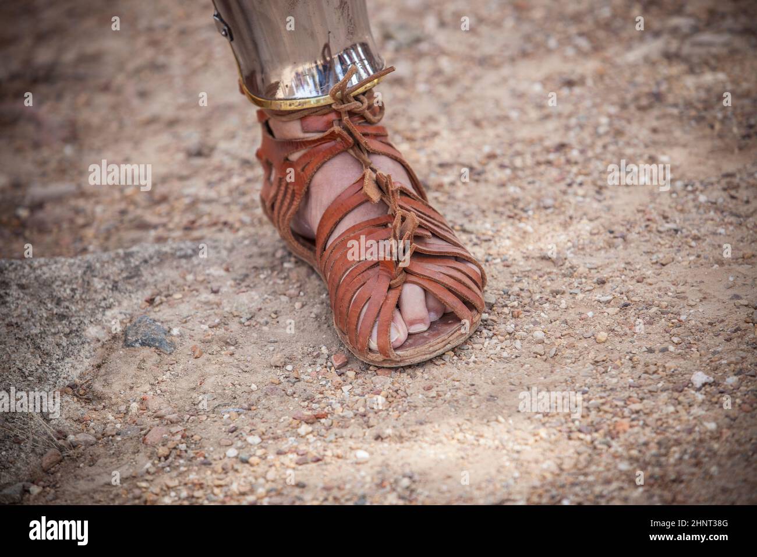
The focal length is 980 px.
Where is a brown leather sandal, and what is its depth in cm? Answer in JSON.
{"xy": [386, 228], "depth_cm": 70.8}
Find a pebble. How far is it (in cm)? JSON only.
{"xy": [148, 335], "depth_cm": 74.8}
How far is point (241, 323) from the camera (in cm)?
76.8
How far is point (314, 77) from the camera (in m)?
0.720
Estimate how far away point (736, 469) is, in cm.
59.7
